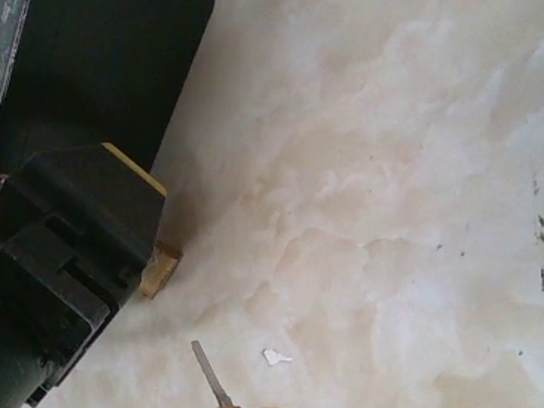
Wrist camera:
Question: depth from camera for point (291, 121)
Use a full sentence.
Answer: Point (291, 121) lies at roughly 23.9 centimetres from the camera.

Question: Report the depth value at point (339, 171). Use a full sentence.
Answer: Point (339, 171) has a depth from the camera of 21.9 centimetres.

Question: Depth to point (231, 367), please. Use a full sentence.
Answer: The image puts point (231, 367) at a depth of 25.7 centimetres.

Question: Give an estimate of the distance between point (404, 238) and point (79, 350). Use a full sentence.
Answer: The direct distance between point (404, 238) and point (79, 350) works out to 12.2 centimetres.

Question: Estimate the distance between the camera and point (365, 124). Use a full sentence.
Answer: Relative to the camera, point (365, 124) sits at a depth of 21.1 centimetres.

